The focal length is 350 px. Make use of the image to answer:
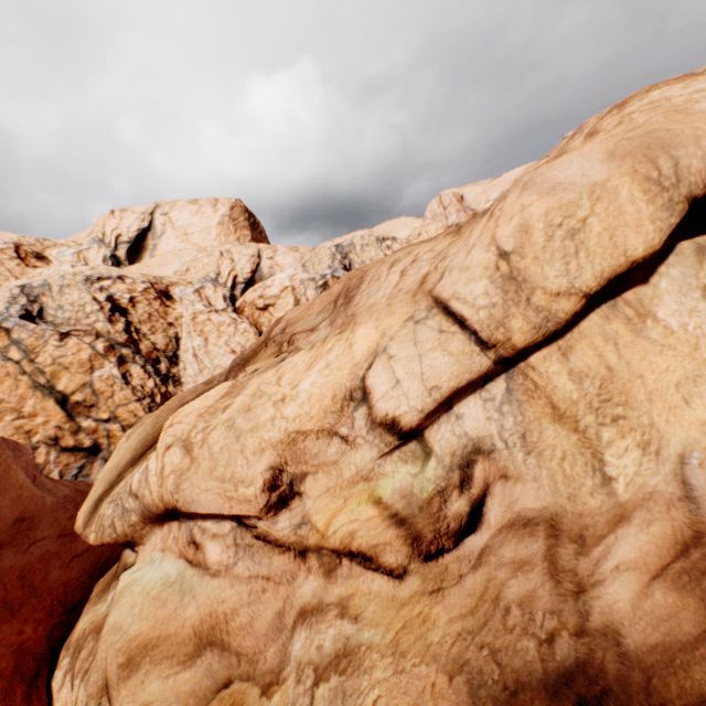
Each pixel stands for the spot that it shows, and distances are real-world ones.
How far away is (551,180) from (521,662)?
8734mm

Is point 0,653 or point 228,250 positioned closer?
point 0,653

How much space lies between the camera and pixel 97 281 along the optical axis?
98.8 ft

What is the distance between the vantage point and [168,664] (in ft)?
21.6

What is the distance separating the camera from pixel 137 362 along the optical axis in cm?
2994

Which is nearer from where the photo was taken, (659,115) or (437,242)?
(659,115)

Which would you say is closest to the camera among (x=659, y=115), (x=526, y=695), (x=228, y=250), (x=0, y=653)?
(x=526, y=695)

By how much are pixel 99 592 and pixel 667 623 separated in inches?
518

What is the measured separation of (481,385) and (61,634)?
44.5 feet

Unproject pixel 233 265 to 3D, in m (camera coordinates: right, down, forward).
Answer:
(-13.81, -10.12, 40.72)

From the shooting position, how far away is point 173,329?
33.7 meters

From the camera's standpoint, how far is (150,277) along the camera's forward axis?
3544cm

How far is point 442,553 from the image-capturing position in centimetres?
630

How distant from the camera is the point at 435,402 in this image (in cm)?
653

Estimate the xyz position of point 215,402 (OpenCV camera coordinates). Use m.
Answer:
(-2.69, 0.96, 6.91)

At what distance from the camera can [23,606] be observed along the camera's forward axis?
941cm

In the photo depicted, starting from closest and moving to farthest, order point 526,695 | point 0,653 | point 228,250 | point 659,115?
1. point 526,695
2. point 659,115
3. point 0,653
4. point 228,250

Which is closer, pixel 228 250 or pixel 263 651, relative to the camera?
pixel 263 651

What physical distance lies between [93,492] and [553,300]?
1201 cm

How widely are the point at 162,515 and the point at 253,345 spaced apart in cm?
519

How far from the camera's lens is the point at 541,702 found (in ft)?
18.1

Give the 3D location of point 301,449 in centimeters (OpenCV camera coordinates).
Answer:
(-96, 181, 663)

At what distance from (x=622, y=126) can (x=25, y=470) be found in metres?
19.2
